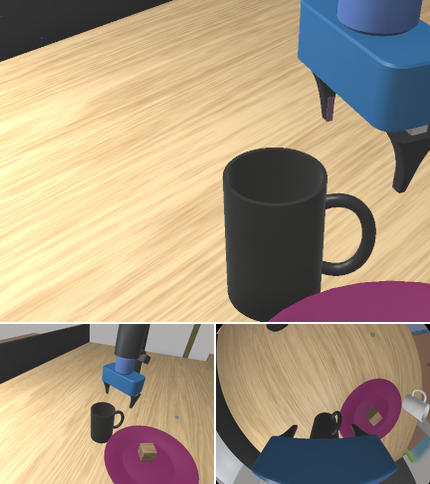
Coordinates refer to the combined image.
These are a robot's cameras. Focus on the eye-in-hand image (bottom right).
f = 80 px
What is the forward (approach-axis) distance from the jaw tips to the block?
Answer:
6.2 centimetres along the approach axis.
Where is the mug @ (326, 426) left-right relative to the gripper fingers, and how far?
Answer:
0.7 centimetres right or so.
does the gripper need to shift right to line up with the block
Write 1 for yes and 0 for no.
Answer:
1
